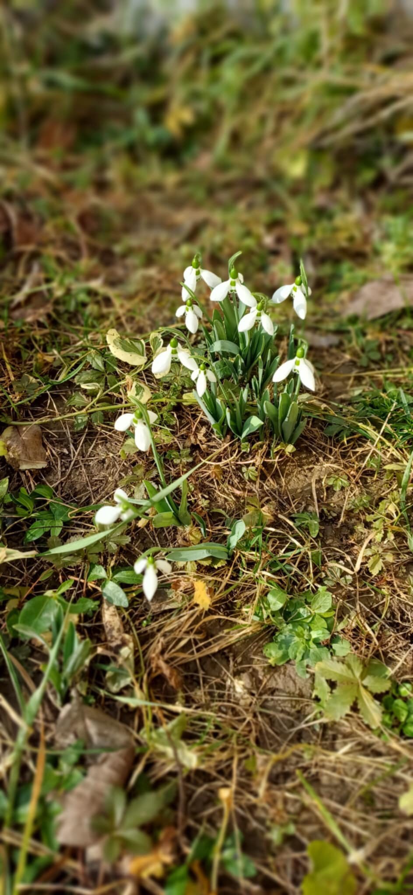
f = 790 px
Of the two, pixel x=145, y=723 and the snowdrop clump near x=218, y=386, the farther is the snowdrop clump near x=218, y=386.
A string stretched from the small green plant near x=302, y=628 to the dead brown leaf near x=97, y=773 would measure 14.1 centimetres.
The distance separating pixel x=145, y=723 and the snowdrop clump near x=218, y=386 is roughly 20.7 centimetres.
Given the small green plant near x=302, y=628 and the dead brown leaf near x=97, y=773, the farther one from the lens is the small green plant.
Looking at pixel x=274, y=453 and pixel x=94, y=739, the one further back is pixel x=274, y=453.
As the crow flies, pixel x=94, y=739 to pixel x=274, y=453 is 21.0 centimetres.
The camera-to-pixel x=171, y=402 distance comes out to 53.2 centimetres.
